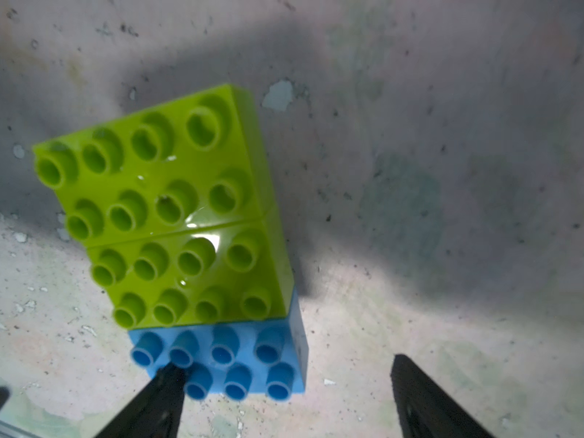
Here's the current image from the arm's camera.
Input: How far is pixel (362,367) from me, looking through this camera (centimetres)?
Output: Its depth is about 12.9 centimetres.
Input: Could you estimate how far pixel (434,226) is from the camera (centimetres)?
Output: It's roughly 10.1 centimetres from the lens.
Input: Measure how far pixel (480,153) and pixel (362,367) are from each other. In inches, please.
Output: approx 4.2 inches
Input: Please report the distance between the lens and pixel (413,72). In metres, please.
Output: I'd say 0.086 metres.
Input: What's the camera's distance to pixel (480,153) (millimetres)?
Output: Estimated at 91 millimetres.
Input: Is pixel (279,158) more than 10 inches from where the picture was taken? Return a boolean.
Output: False
